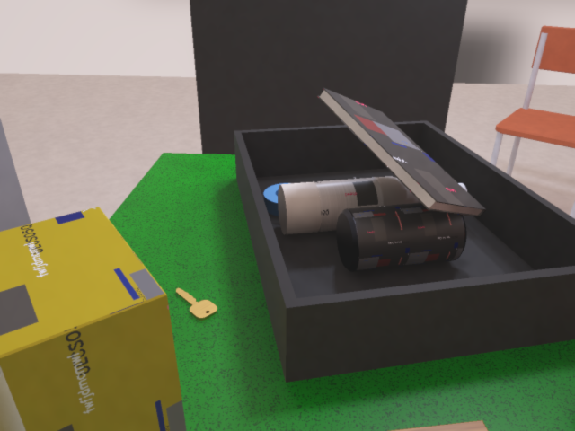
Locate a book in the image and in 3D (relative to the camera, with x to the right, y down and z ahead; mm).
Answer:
(402,157), at (115, -58, 466)

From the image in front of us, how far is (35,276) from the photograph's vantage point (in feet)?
0.69

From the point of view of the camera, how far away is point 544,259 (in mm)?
486

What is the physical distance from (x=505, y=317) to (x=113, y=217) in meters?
0.46

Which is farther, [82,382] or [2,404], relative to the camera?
[2,404]

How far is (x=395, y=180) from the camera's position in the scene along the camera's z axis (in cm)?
55.8

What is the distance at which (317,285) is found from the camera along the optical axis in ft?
1.56

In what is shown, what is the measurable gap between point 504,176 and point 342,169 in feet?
0.83

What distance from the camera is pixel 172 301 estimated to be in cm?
45.5

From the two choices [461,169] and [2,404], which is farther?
[461,169]

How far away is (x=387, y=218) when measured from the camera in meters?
0.47

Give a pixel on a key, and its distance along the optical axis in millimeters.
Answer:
(199, 307), 443 millimeters

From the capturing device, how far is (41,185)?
8.529 feet

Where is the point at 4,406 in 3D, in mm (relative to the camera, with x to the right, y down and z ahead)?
(-172, 116, 285)

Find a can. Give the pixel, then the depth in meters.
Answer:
(398,236), 0.464 meters

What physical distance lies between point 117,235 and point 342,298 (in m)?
0.17

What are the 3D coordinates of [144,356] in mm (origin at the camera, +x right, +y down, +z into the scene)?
(-63, 62, 206)

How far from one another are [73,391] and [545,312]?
1.185ft

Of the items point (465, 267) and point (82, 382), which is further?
point (465, 267)

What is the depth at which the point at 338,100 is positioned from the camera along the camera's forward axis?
0.50 metres
